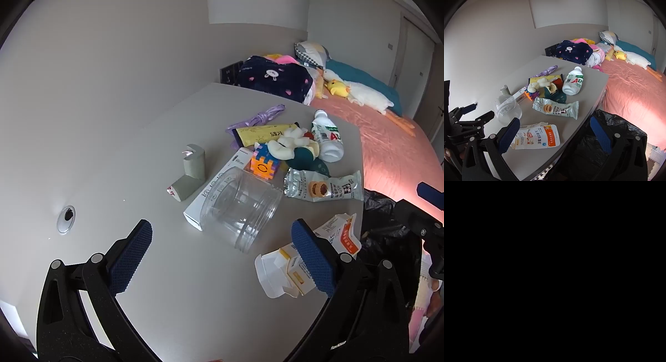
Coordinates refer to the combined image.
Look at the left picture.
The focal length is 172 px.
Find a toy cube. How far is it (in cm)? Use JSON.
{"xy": [262, 166], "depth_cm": 25.2}
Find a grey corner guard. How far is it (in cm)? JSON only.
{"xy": [191, 172], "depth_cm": 23.3}
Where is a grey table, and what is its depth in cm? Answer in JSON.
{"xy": [172, 290], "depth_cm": 17.1}
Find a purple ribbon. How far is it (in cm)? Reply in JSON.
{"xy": [261, 117], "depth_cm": 33.9}
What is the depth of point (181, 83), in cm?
41.9
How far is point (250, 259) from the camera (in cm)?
19.4
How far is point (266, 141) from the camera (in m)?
0.303
